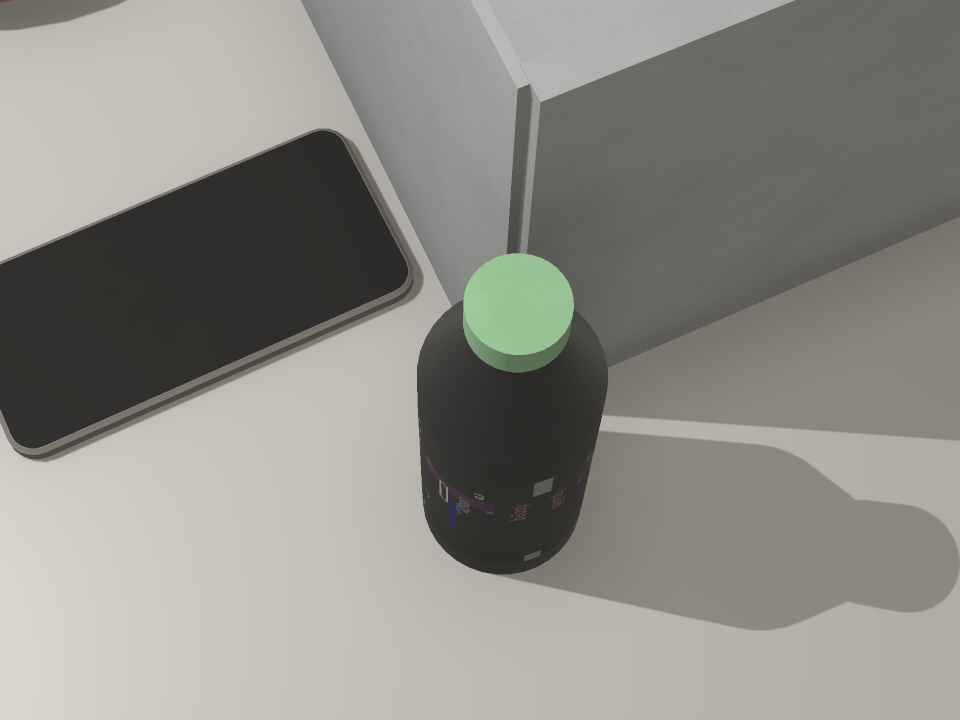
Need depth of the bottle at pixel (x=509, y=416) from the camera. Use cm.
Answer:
51.9 cm
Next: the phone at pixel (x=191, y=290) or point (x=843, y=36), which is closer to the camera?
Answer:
point (x=843, y=36)
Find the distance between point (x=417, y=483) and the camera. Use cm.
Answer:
66.1 cm
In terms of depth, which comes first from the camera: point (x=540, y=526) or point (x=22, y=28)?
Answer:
point (x=540, y=526)
